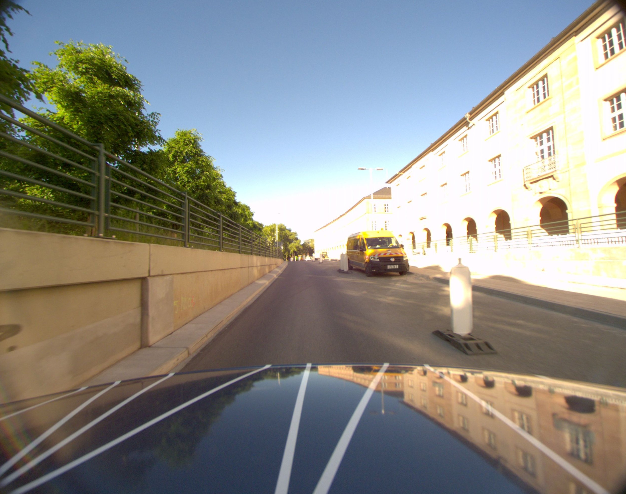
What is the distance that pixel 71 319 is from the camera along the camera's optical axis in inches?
94.4

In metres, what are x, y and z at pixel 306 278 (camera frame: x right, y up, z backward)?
(-0.36, -1.78, -13.02)

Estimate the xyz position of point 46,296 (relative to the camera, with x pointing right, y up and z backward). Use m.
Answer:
(-2.48, -0.46, -2.09)

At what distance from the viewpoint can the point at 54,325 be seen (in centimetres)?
223

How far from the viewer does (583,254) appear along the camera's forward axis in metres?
9.26

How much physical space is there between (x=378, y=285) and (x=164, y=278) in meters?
7.88

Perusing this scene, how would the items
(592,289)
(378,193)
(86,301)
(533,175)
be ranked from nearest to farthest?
(86,301) < (592,289) < (533,175) < (378,193)

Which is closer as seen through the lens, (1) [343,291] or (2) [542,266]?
(1) [343,291]

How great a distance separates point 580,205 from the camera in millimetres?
13521

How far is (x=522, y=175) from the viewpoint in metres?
16.9

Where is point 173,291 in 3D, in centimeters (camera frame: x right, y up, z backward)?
(-250, -80, -406)

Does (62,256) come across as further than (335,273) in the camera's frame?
No

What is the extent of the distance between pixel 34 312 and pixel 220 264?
4266 millimetres

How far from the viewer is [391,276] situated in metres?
12.4

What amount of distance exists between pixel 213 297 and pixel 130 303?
268 centimetres

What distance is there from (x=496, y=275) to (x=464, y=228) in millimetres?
12382

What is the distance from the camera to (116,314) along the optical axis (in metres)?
2.95

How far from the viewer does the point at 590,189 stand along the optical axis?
516 inches

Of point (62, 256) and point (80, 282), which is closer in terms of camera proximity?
point (62, 256)

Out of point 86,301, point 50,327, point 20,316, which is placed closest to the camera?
point 20,316

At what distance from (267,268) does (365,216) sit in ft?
135

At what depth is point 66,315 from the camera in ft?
7.68

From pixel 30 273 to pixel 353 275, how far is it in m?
12.5
